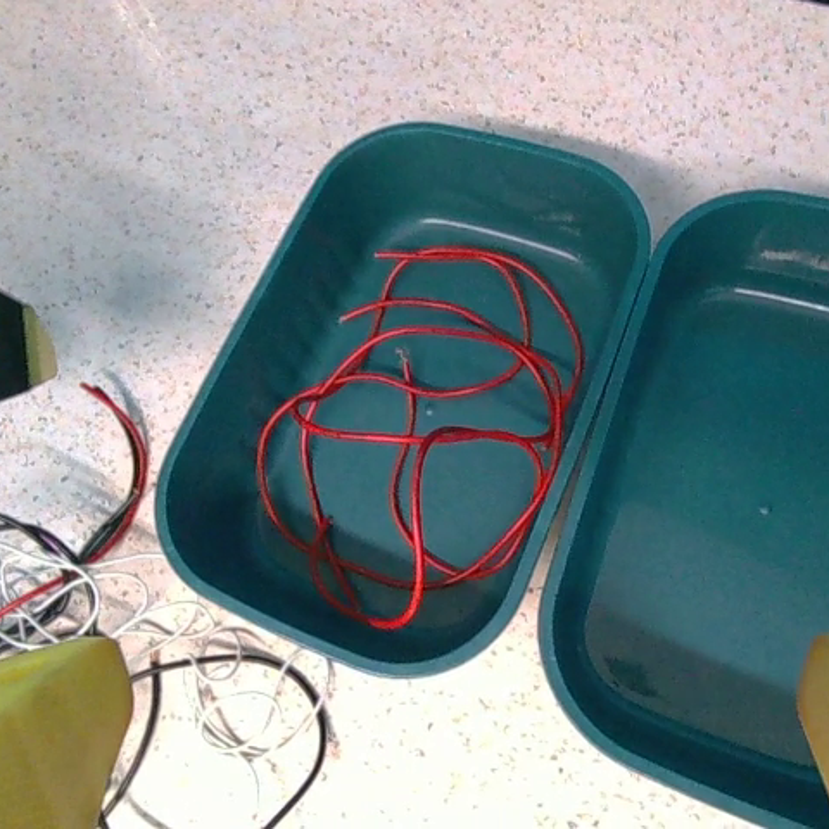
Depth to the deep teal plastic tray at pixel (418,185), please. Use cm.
35.9 centimetres

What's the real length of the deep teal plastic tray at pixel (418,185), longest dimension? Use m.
0.243 metres

